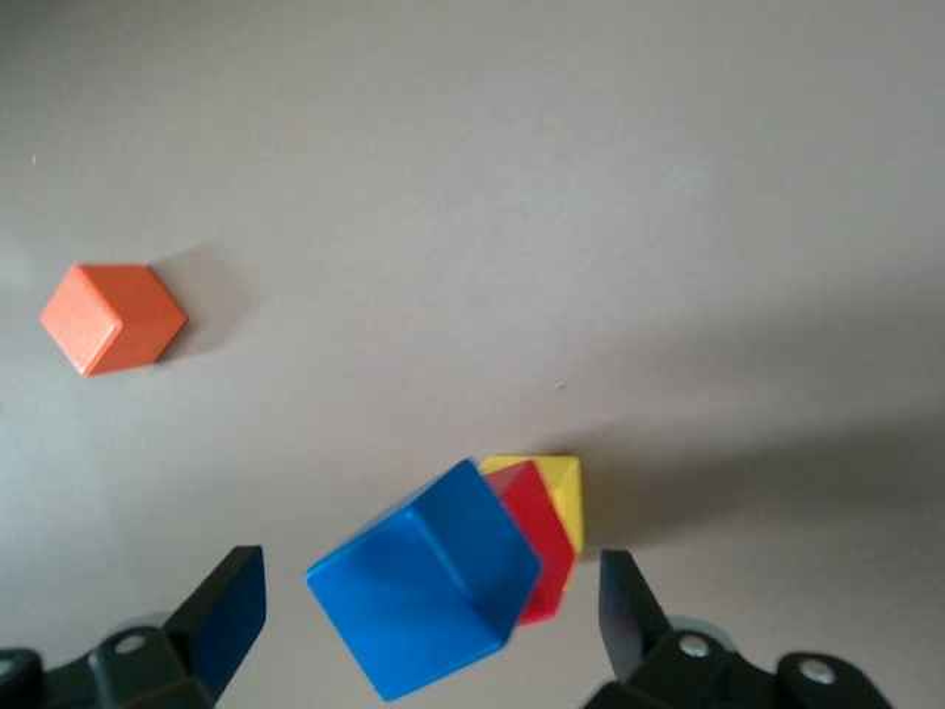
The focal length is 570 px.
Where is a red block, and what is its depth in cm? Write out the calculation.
Location: (520, 488)
Endpoints: (519, 464), (553, 615)
Size in the image = sqrt((553 - 519)^2 + (615 - 464)^2) = 155 px
Real size: about 6.1 cm
Depth = focal length * real size / size in the image = 570 * 6.1 / 155 = 22.4 cm
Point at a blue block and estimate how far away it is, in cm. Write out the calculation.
Location: (424, 591)
Endpoints: (345, 643), (517, 531)
Size in the image = sqrt((517 - 345)^2 + (643 - 531)^2) = 205 px
Real size: about 5.9 cm
Depth = focal length * real size / size in the image = 570 * 5.9 / 205 = 16.4 cm
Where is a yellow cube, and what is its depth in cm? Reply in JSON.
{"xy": [558, 471], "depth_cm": 27.6}
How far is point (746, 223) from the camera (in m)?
0.26
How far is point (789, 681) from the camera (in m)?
0.10
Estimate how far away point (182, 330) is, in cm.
37.5
